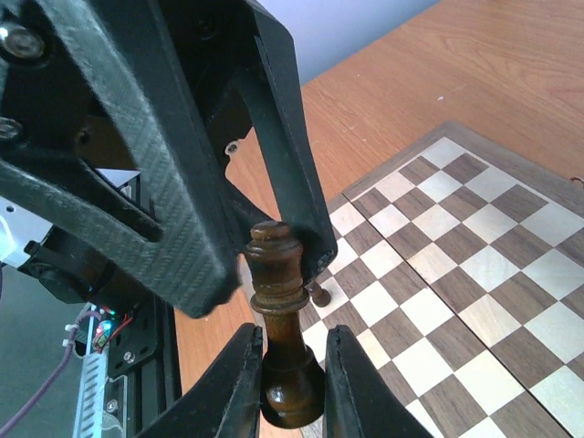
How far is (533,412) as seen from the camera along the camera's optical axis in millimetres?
211

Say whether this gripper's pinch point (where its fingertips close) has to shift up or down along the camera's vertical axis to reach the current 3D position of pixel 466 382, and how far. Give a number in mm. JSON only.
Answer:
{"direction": "down", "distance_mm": 77}

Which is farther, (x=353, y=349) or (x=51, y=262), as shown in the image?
(x=51, y=262)

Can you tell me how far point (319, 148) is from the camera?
0.495 m

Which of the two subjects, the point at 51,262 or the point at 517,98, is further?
the point at 517,98

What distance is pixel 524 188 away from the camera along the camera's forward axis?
11.85 inches

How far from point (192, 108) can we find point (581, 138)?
0.399 metres

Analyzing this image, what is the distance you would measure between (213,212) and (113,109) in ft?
0.086

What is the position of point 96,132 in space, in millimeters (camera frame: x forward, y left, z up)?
(111, 61, 27)

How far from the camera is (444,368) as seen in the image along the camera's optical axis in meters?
0.245

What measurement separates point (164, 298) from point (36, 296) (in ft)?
2.182

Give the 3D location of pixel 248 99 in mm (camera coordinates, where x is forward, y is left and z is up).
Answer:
(102, 12, 33)

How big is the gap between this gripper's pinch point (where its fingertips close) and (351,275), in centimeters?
23.2

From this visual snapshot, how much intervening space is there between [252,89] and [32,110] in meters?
0.053

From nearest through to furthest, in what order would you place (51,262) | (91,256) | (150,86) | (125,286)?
(150,86), (51,262), (91,256), (125,286)

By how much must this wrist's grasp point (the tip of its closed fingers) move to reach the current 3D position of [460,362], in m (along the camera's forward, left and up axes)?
(0.147, -0.114, -0.067)

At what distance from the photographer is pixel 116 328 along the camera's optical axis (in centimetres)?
43.7

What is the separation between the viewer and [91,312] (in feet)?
1.584

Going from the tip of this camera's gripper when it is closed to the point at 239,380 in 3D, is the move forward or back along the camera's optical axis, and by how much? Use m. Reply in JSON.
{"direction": "back", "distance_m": 0.034}

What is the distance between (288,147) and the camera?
0.091 meters

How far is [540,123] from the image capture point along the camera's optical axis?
363mm

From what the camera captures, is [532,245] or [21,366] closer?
[532,245]

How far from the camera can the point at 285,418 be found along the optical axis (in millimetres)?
79

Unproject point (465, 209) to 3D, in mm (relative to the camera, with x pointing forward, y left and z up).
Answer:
(312, -153, 7)

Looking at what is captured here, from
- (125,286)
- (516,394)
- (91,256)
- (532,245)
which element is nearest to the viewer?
(516,394)

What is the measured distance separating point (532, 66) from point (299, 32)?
1.204 feet
